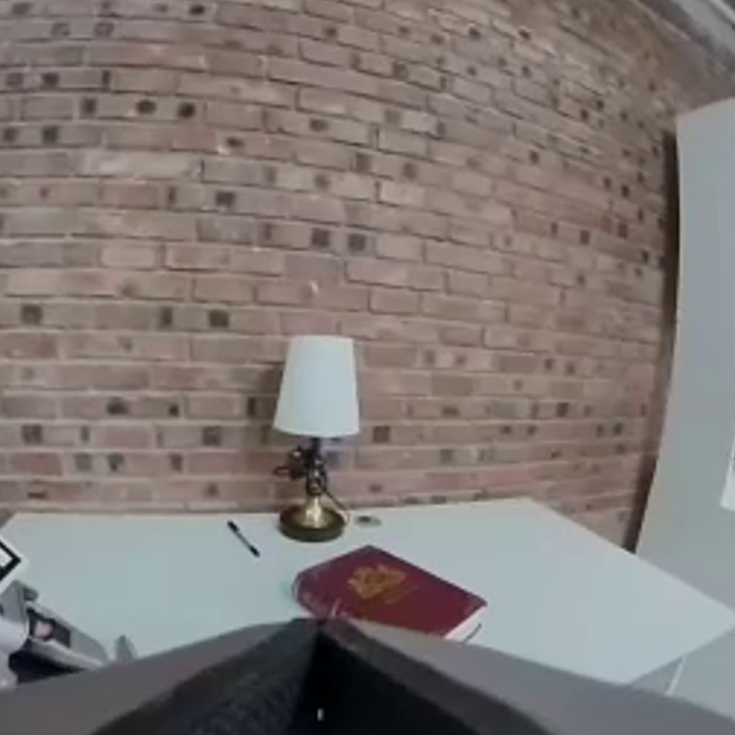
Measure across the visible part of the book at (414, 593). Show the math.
Real span ≈ 24.9 cm
Opposite edges: (303, 574), (484, 605)
Apparent span = √((484 − 303)² + (605 − 574)²) = 184 px
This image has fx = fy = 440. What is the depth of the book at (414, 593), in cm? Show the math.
Distance from the camera = focal length × real span ÷ apparent span = 440 × 24.9 ÷ 184 = 59.5 cm
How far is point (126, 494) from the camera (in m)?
0.85
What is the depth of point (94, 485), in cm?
82.6
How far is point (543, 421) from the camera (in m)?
1.08
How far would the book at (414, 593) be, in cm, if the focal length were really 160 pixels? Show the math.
Distance from the camera = focal length × real span ÷ apparent span = 160 × 24.9 ÷ 184 = 21.7 cm
